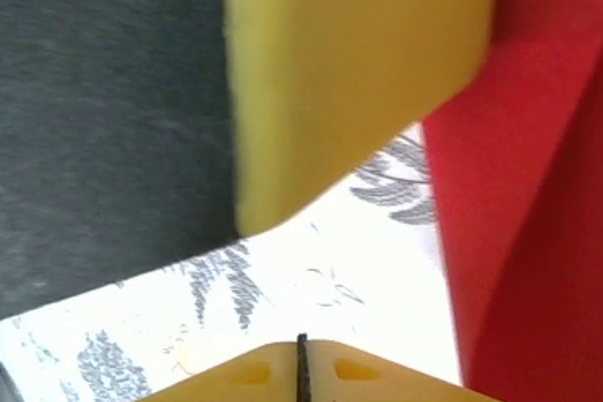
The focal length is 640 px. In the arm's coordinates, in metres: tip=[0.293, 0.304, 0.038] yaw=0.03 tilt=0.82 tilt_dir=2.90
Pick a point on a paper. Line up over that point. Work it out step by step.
Paper: at (550, 64)
Spot straight below the gripper: (411, 302)
Gap right in the image ≈ 0.023 m
Gap up in the image ≈ 0.045 m
Image right, in the arm's axes = (cos(yaw), sin(yaw)) = (cos(0.03), sin(0.03)) = (1.000, 0.030)
Image up, in the arm's axes = (-sin(yaw), cos(yaw)) = (-0.030, 1.000)
Move = gap right × image right + gap up × image up = 0.023 × (1.000, 0.030) + 0.045 × (-0.030, 1.000) = (0.022, 0.046) m
Target = tip + move = (0.293, 0.304) + (0.022, 0.046) = (0.315, 0.350) m
Length of the move = √(0.022² + 0.046²) = 0.051 m
Lined up before the move (within 0.02 m)? 0.051 ≥ 0.02, so no
